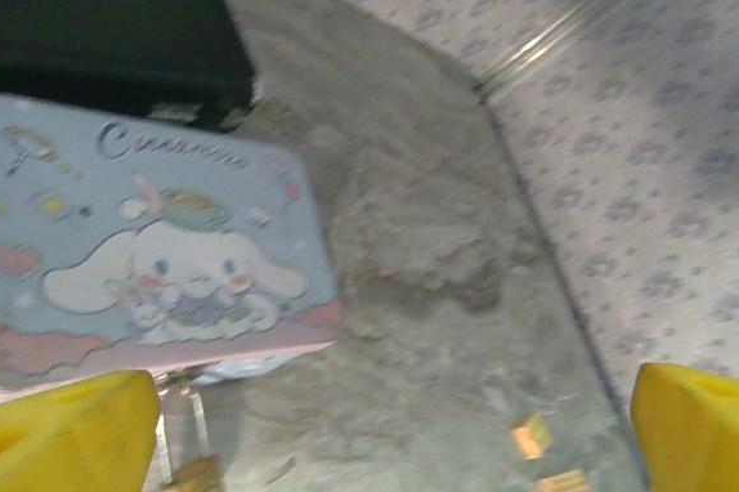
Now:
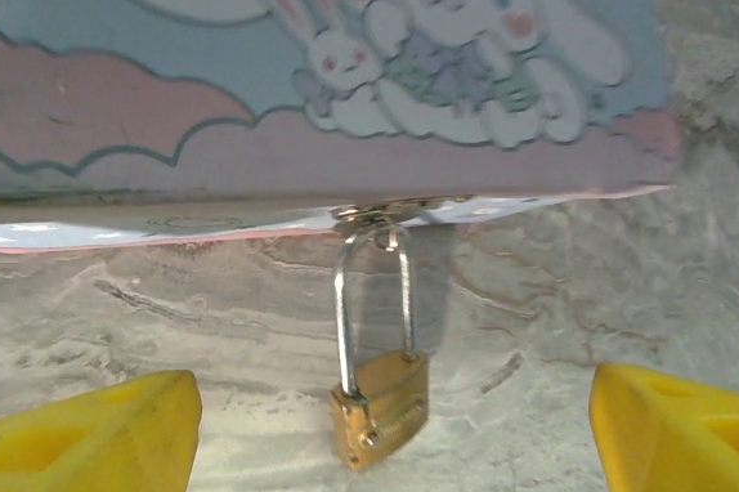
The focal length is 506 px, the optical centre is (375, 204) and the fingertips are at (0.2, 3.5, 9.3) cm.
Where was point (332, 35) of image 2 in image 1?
[144, 305]
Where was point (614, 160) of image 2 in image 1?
[296, 334]
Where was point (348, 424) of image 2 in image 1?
out of view
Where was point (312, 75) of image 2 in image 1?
[134, 324]
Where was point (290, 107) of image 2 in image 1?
[125, 338]
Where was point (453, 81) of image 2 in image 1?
[202, 313]
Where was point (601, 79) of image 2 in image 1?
[289, 295]
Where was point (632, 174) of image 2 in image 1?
[308, 339]
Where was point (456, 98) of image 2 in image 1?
[203, 320]
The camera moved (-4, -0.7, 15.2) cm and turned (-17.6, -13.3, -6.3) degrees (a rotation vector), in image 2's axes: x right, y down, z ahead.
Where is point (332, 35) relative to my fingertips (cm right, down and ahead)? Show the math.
Match in image 1: (144, 305)
Lens distortion: small
Without the rotation = (144, 305) rotated by (17.6, 13.3, 6.3) degrees = (275, 128)
Shift in y = 128 - 35 = 93 px
Pixels from centre = 128 - 204 = -76 px
Depth = (focal length · move down - pixels from centre · move ahead) / shift = (506 · (-0.7) - (-76) · 15.2) / 93 = (-354.2 - (-1155.2)) / 93 = 801 / 93 = 8.6 cm
Right of the camera = (x - centre x) · depth / focal length = (332 - 375) · 8.6 / 506 = -0.7 cm
Down from the camera = (y - centre y) · depth / focal length = (35 - 204) · 8.6 / 506 = -2.9 cm
Offset = (right, down, depth) - fingertips = (-0.7, -2.9, 8.6) - (0.2, 3.5, 9.3) = (-0.9, -6.4, -0.7) cm
If I closed now, would that point be between the fingertips? no
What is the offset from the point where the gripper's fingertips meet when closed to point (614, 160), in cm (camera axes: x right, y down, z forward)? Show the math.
Match in image 1: (296, 334)
Lens distortion: small
Without the rotation = (296, 334) rotated by (17.6, 13.3, 6.3) degrees = (411, 172)
Shift in x = 411 - 614 = -203 px
Pixels from centre = 411 - 375 = 36 px
Depth = (focal length · move right - pixels from centre · move ahead) / shift = (506 · (-4) - 36 · 15.2) / (-203) = (-2024 - 547.2) / (-203) = -2571.2 / (-203) = 12.7 cm
Right of the camera = (x - centre x) · depth / focal length = (614 - 375) · 12.7 / 506 = 6.0 cm
Down from the camera = (y - centre y) · depth / focal length = (160 - 204) · 12.7 / 506 = -1.1 cm
Offset = (right, down, depth) - fingertips = (6.0, -1.1, 12.7) - (0.2, 3.5, 9.3) = (5.8, -4.6, 3.4) cm
If I closed now, would that point be between the fingertips? no
